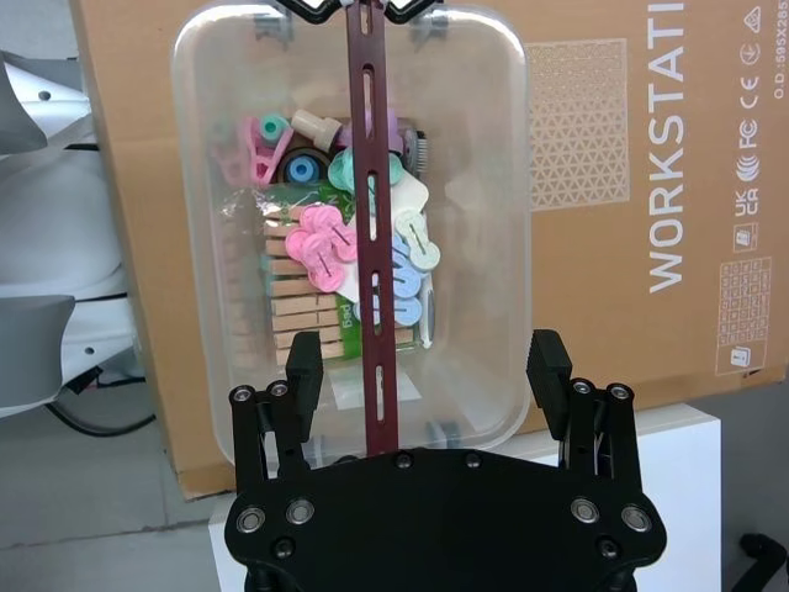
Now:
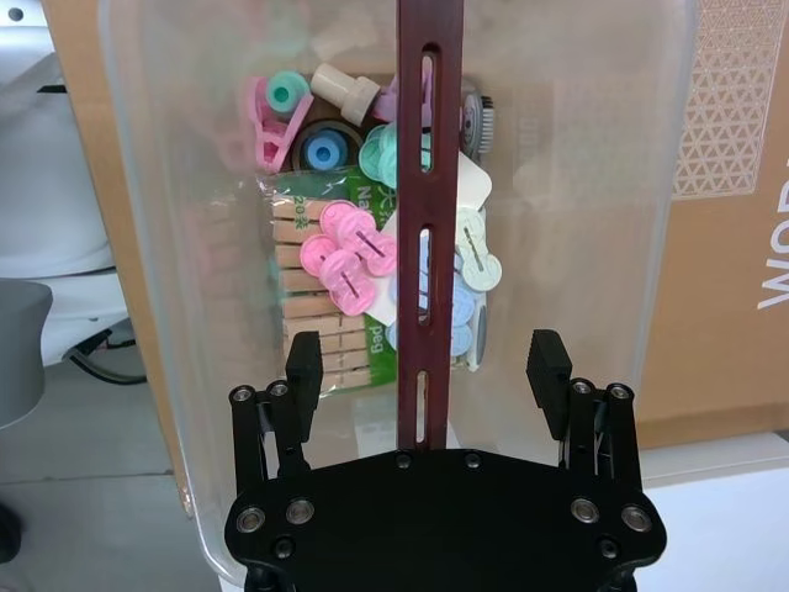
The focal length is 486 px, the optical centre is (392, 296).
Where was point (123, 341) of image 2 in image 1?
[112, 381]
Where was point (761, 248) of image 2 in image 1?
[643, 243]
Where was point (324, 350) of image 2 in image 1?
[305, 325]
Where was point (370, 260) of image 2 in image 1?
[339, 247]
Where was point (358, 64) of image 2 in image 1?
[325, 110]
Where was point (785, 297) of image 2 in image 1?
[670, 283]
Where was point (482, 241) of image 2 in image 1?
[424, 233]
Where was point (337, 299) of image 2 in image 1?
[314, 276]
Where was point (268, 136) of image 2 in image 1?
[260, 158]
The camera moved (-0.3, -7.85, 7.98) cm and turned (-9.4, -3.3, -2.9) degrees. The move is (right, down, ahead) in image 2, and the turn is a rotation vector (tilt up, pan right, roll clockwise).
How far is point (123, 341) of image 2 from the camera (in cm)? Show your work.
Match in image 1: (112, 381)
Lens distortion: small
Without the rotation = (112, 381) rotated by (9.4, 3.3, 2.9) degrees = (150, 286)
Parallax in y = 286 - 341 = -55 px
Pixels from centre = 286 - 296 = -10 px
Depth = (focal length × move down - pixels from centre × move ahead) / parallax = (486 × (-7.85) - (-10) × 7.98) / (-55) = (-3815.1 - (-79.8)) / (-55) = -3735.3 / (-55) = 67.9 cm
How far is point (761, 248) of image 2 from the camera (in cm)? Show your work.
Match in image 1: (643, 243)
Lens distortion: small
Without the rotation = (643, 243) rotated by (9.4, 3.3, 2.9) degrees = (693, 171)
Parallax in y = 171 - 248 = -77 px
Pixels from centre = 171 - 296 = -125 px
Depth = (focal length × move down - pixels from centre × move ahead) / parallax = (486 × (-7.85) - (-125) × 7.98) / (-77) = (-3815.1 - (-997.5)) / (-77) = -2817.6 / (-77) = 36.6 cm
